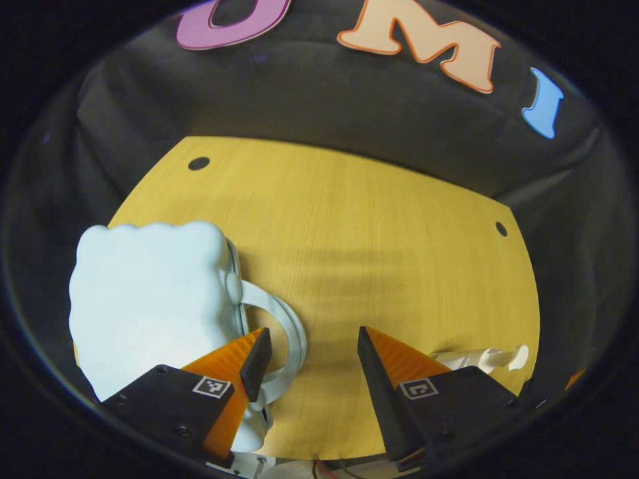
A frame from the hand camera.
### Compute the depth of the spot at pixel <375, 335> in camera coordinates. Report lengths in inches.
about 5.0 in

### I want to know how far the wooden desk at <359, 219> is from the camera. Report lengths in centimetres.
about 37.9 cm

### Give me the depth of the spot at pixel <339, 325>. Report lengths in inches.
about 10.4 in

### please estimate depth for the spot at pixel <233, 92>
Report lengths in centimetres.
about 38.3 cm

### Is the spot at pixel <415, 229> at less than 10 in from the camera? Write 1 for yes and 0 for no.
0

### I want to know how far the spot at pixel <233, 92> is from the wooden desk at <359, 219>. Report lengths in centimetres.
about 47.6 cm

